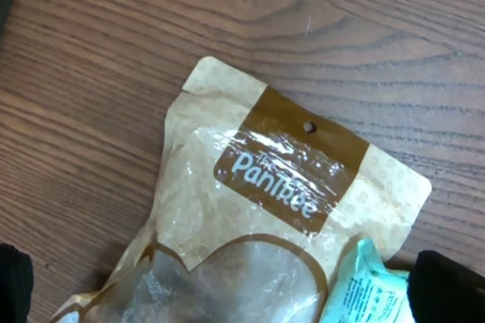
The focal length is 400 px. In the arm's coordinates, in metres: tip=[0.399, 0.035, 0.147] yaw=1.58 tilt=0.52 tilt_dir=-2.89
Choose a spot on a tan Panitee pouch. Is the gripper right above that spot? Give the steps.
Tan Panitee pouch: pixel (279, 189)
Going straight down, the gripper lands at: (244, 197)
Error right in the image ~ 0.019 m
Error up in the image ~ 0.005 m
Image right, in the arm's axes = (cos(yaw), sin(yaw)) = (cos(1.58), sin(1.58)) = (-0.009, 1.000)
Image up, in the arm's axes = (-sin(yaw), cos(yaw)) = (-1.000, -0.009)
Move = error right * image right + error up * image up = 0.019 * (-0.009, 1.000) + 0.005 * (-1.000, -0.009) = (-0.005, 0.019) m
Target = tip + move = (0.399, 0.035) + (-0.005, 0.019) = (0.394, 0.054) m
Distance to move = sqrt((-0.005)**2 + 0.019**2) = 0.01965 m
Lined up (within 0.02 m)? 0.01965 < 0.02, so yes
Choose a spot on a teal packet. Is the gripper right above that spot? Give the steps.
Teal packet: pixel (367, 318)
Going straight down, the gripper lands at: (244, 197)
Error right in the image ~ 0.063 m
Error up in the image ~ -0.060 m
Image right, in the arm's axes = (cos(yaw), sin(yaw)) = (cos(1.58), sin(1.58)) = (-0.009, 1.000)
Image up, in the arm's axes = (-sin(yaw), cos(yaw)) = (-1.000, -0.009)
Move = error right * image right + error up * image up = 0.063 * (-0.009, 1.000) + (-0.060) * (-1.000, -0.009) = (0.059, 0.064) m
Target = tip + move = (0.399, 0.035) + (0.059, 0.064) = (0.458, 0.099) m
Distance to move = sqrt(0.059**2 + 0.064**2) = 0.087 m
Lined up (within 0.02 m)? 0.087 >= 0.02, so no
